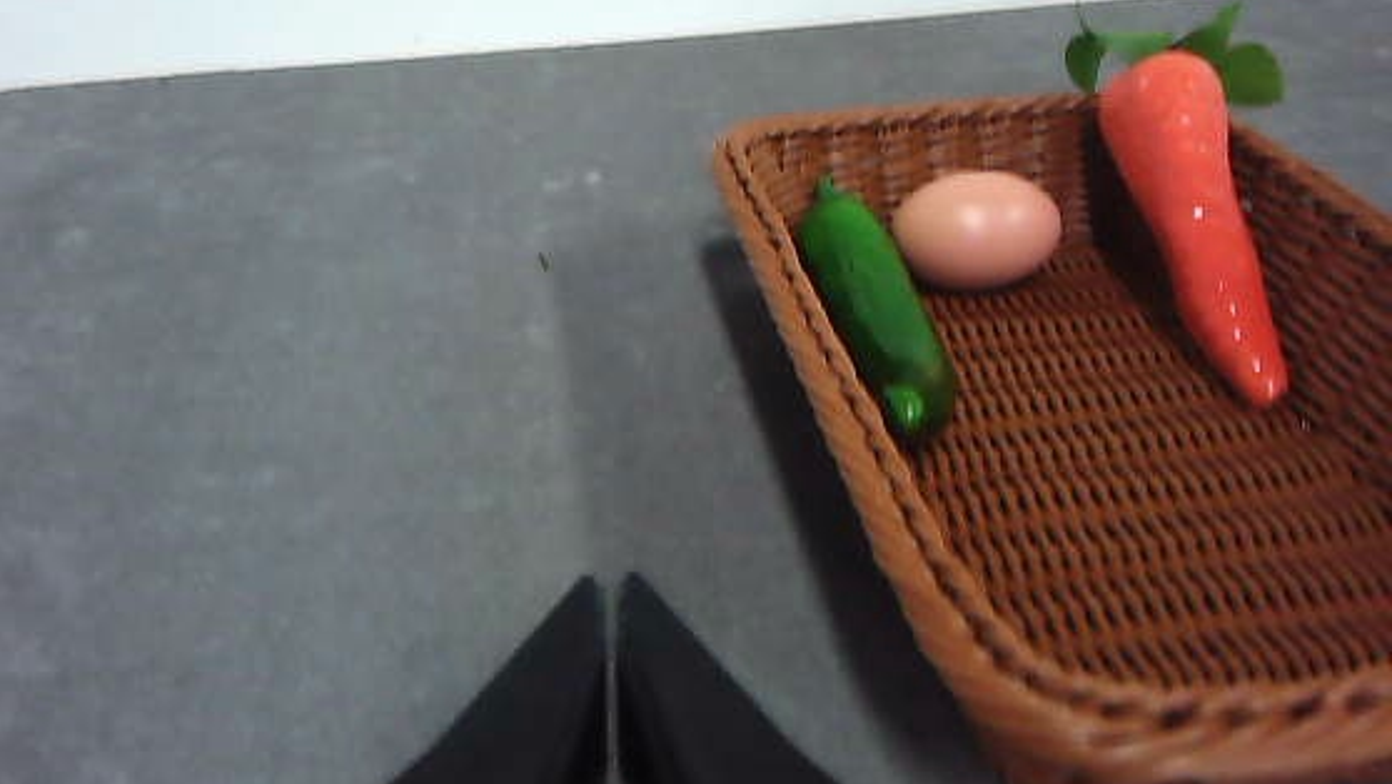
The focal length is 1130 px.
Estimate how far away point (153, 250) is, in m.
0.535
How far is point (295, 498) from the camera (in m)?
0.378
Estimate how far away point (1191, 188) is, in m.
0.406
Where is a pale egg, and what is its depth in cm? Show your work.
Location: (974, 228)
Edges: (975, 171), (975, 288)
Span in pixels = 288 - 171 = 117 px
Real span ≈ 4.6 cm
Depth = focal length × real span / span in pixels = 1130 × 4.6 / 117 = 44.4 cm
